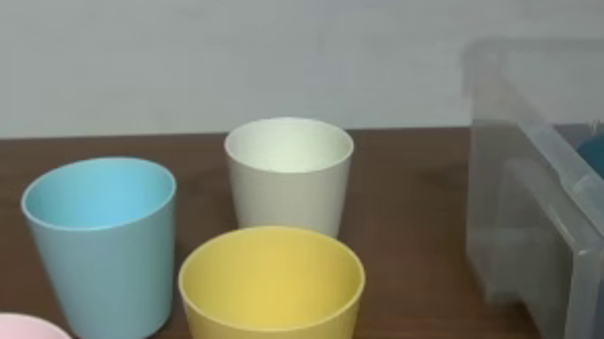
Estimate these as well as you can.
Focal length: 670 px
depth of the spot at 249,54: 59.4 centimetres
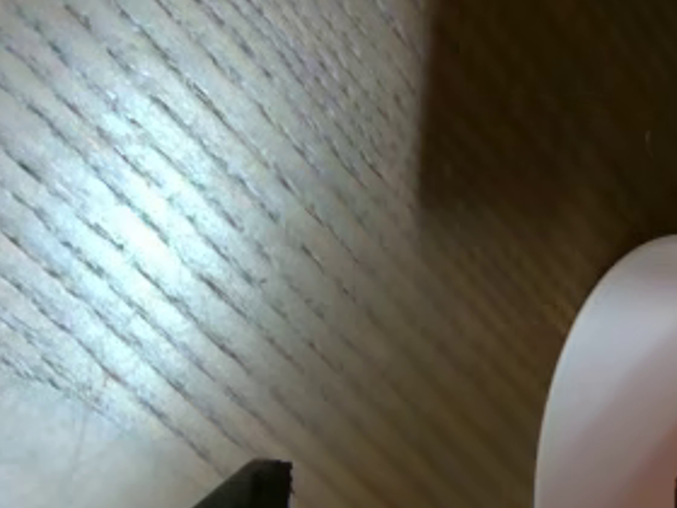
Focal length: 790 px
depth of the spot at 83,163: 13.5 centimetres
